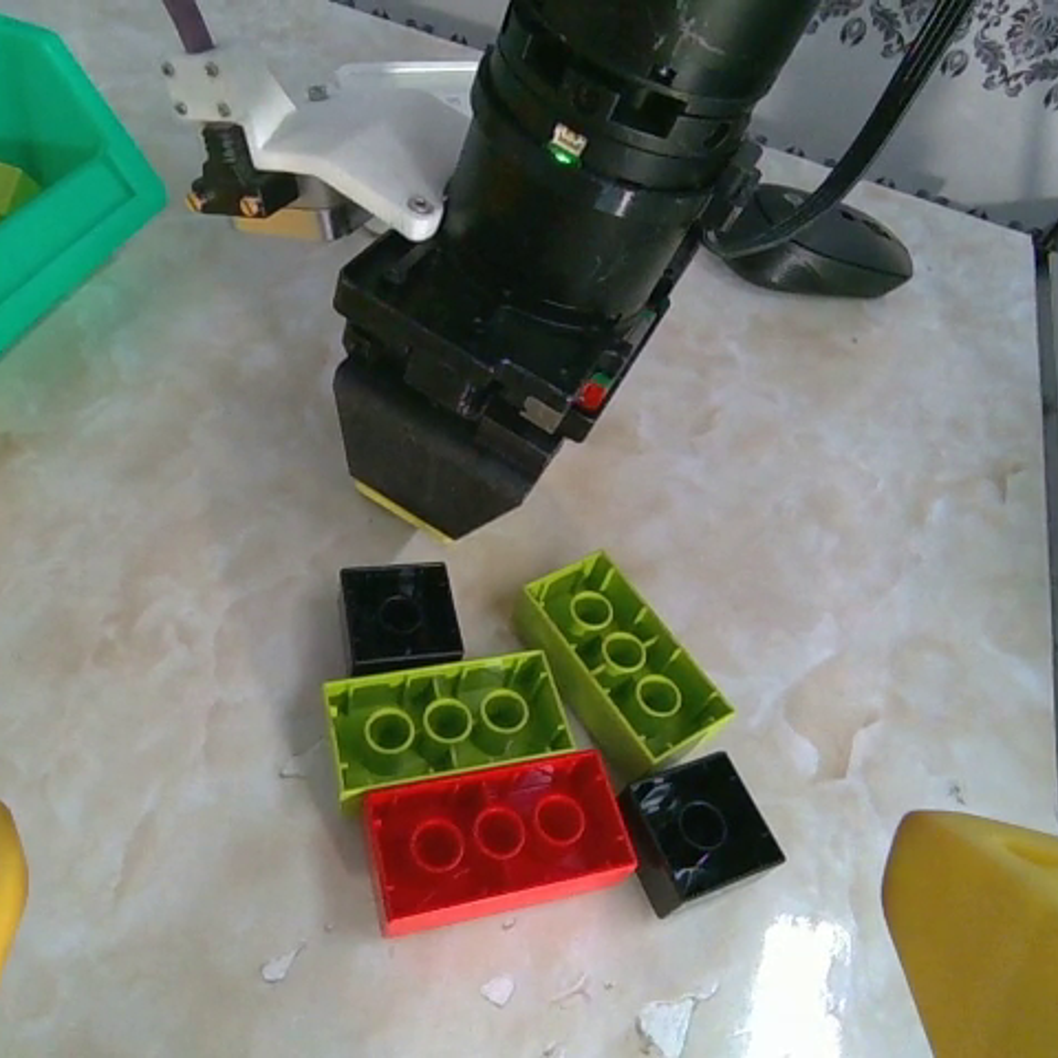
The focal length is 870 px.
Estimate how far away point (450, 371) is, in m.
0.197
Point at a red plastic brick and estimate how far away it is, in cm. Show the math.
Location: (512, 836)
Opposite edges: (374, 865), (617, 811)
Span in pixels = sqrt((617 - 374)**2 + (865 - 811)**2) = 249 px
Physical span ~ 6.3 cm
Depth = focal length * physical span / span in pixels = 870 * 6.3 / 249 = 22.0 cm
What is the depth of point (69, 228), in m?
0.308
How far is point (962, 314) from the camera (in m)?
0.417
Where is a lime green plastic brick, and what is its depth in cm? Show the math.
Location: (408, 726)
Opposite edges: (333, 747), (554, 688)
Span in pixels = sqrt((554 - 333)**2 + (747 - 688)**2) = 229 px
Physical span ~ 6.3 cm
Depth = focal length * physical span / span in pixels = 870 * 6.3 / 229 = 23.9 cm
